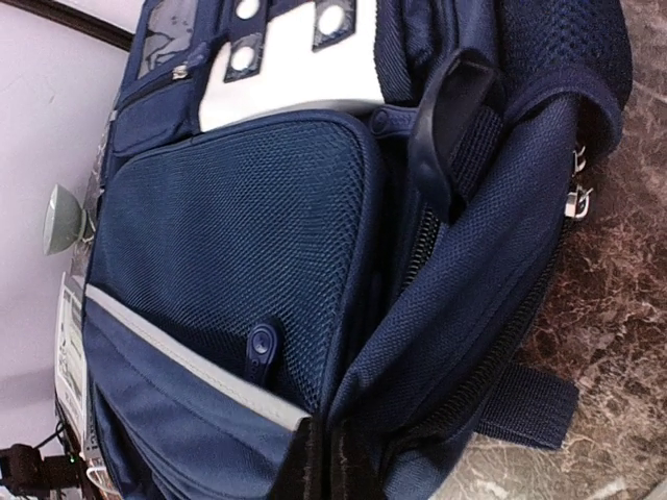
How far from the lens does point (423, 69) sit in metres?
0.10

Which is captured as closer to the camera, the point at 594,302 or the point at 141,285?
the point at 594,302

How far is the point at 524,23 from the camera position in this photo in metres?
0.09

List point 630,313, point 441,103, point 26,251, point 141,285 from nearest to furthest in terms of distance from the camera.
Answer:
point 441,103 → point 630,313 → point 141,285 → point 26,251

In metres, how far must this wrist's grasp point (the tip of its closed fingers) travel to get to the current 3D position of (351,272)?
0.05

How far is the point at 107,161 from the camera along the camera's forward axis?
0.26 m

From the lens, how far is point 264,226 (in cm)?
12.7

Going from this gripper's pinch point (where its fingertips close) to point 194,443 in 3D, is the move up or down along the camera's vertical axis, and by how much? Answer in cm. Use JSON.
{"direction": "down", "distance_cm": 2.9}

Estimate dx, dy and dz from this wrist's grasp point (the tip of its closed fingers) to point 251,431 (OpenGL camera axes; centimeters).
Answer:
(-2.5, -1.0, -1.6)

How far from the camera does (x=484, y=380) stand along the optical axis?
0.307ft

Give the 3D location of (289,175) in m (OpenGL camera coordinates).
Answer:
(-0.012, 0.026, -0.123)

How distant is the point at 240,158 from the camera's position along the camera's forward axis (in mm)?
142

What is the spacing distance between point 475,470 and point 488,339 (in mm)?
79

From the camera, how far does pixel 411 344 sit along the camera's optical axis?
3.29 inches

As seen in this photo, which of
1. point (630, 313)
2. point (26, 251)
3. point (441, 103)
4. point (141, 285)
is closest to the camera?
point (441, 103)

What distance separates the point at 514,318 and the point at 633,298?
0.06 meters

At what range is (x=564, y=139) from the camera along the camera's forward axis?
0.245ft

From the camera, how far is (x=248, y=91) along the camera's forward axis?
0.16 m

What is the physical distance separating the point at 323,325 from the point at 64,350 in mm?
497

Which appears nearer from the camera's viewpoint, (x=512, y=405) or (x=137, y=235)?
(x=512, y=405)

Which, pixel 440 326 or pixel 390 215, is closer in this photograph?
pixel 440 326

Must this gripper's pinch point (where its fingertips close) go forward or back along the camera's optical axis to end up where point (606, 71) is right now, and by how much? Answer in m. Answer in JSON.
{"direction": "back", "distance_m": 0.020}

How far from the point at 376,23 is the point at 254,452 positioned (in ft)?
0.53

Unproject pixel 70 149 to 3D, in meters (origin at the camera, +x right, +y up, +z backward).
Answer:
(-0.463, 0.185, -0.520)

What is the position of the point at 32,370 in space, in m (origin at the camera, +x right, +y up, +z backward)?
(-0.597, -0.245, -0.534)

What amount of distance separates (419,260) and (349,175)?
3.3cm
